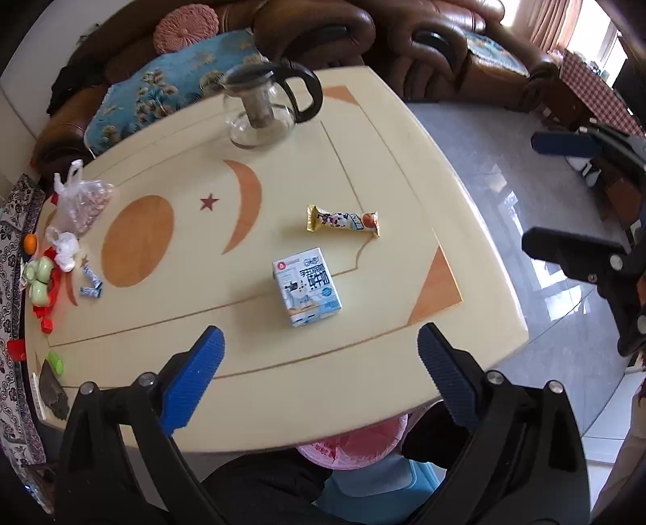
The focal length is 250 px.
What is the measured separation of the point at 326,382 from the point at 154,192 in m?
0.480

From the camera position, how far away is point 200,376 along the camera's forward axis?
0.279 ft

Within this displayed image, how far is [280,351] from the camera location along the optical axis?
1.029 feet

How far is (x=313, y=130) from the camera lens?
452mm

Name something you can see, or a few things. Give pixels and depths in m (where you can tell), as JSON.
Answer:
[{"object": "snack bar wrapper", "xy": [343, 220], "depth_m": 0.348}, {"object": "red tray", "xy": [55, 284]}, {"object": "blue stool", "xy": [376, 493]}, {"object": "cream table", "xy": [283, 372], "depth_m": 0.304}, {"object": "glass teapot", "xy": [263, 109]}, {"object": "white-and-blue milk carton", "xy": [307, 286], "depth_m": 0.300}]

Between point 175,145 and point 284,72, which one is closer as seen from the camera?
point 284,72

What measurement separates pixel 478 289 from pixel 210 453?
486mm

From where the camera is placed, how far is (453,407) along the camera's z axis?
0.072m

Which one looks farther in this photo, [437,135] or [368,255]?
[437,135]

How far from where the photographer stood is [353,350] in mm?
313

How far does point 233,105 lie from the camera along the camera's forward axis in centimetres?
37.0

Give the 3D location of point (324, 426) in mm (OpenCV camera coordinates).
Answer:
(1, 222, 277)

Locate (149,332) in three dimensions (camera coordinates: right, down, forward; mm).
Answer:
(-284, 119, 320)

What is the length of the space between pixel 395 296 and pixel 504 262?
0.814 m

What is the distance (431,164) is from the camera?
418 mm

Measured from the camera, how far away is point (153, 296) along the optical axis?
0.341 m

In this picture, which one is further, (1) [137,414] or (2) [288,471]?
(2) [288,471]

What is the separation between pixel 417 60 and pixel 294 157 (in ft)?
3.405
